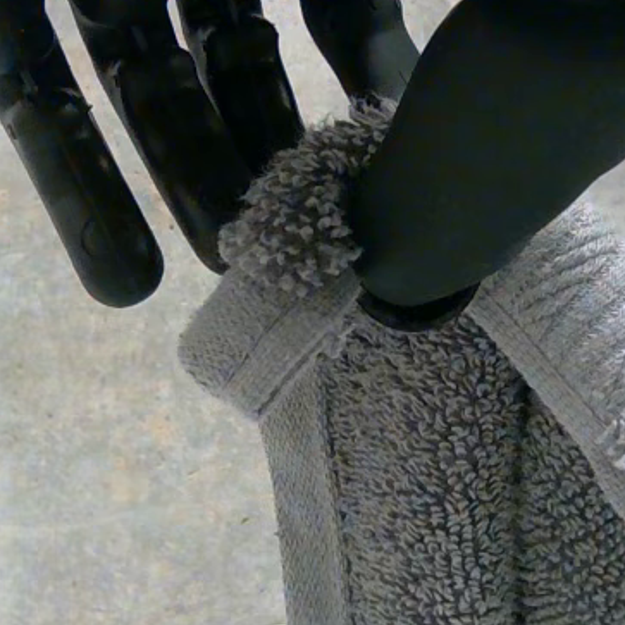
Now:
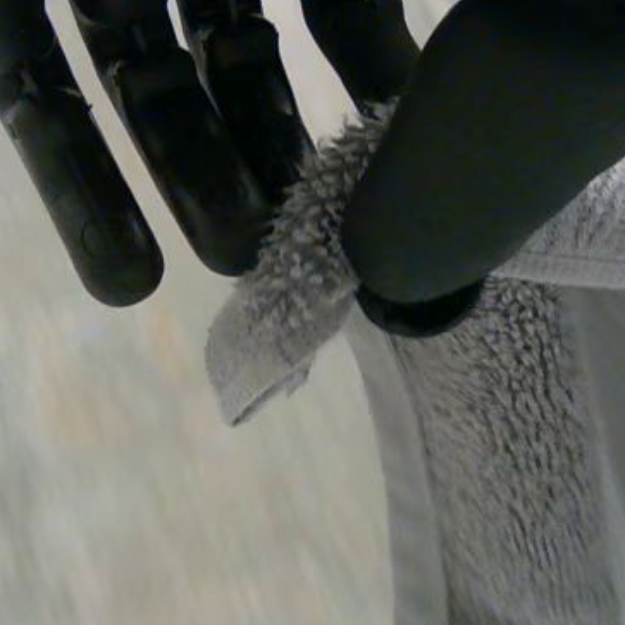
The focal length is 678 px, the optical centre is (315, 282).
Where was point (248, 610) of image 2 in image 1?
[102, 408]
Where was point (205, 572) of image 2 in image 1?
[74, 367]
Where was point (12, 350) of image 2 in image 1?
out of view
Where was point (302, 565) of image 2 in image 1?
[158, 386]
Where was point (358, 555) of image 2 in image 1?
[209, 393]
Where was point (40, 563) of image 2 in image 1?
out of view
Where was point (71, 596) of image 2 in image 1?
out of view
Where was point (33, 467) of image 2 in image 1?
out of view
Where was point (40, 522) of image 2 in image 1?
out of view
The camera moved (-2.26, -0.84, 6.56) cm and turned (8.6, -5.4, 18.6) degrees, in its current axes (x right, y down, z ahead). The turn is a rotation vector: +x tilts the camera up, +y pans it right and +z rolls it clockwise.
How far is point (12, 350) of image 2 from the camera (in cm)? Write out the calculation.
Same point in image 1: out of view, so can't triangulate
Estimated depth ≈ 56.1 cm
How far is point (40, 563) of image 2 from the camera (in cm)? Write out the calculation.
Same point in image 1: out of view, so can't triangulate
Estimated depth ≈ 52.8 cm
